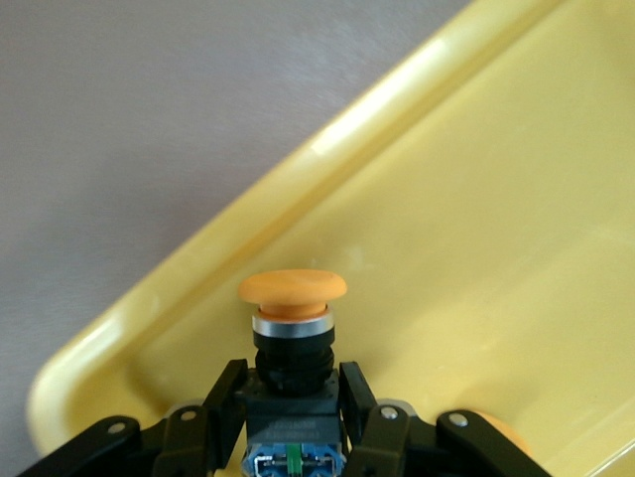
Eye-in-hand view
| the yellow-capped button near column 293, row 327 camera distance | 128 millimeters |
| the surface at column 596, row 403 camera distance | 202 millimeters |
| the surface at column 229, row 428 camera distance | 129 millimeters |
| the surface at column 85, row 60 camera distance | 146 millimeters |
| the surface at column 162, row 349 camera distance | 173 millimeters |
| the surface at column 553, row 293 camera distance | 186 millimeters |
